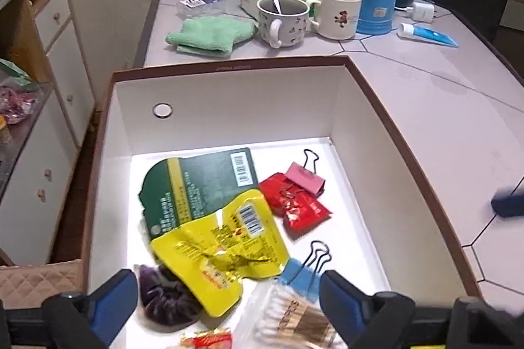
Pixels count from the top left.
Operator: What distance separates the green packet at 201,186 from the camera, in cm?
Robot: Seen from the camera, the green packet at 201,186 lies at a depth of 34.4 centimeters.
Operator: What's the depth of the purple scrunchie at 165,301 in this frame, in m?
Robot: The range from the camera to the purple scrunchie at 165,301 is 0.290 meters.
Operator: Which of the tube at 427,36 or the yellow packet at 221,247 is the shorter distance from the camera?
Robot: The tube at 427,36 and the yellow packet at 221,247 differ in depth, and the closer of them is the yellow packet.
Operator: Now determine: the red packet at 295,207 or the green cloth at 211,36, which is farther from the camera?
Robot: Of the red packet at 295,207 and the green cloth at 211,36, the one with the larger depth is the green cloth.
